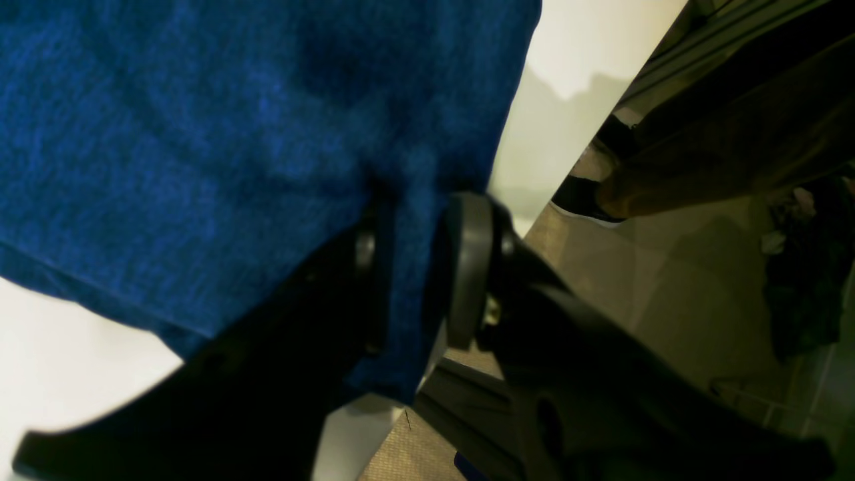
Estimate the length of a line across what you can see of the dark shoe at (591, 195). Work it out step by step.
True size ≈ 11.6 cm
Opposite edges: (585, 217), (596, 182)
Size in the image = sqrt((596 - 585)^2 + (217 - 182)^2) = 37 px
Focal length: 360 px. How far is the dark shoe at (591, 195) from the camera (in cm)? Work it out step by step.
Depth = focal length * true size / size in the image = 360 * 11.6 / 37 = 112.9 cm
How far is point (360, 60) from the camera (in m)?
0.133
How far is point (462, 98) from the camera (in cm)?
14.7
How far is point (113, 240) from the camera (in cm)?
10.7
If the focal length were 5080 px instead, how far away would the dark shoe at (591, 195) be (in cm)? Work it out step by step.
Depth = focal length * true size / size in the image = 5080 * 11.6 / 37 = 1592.6 cm
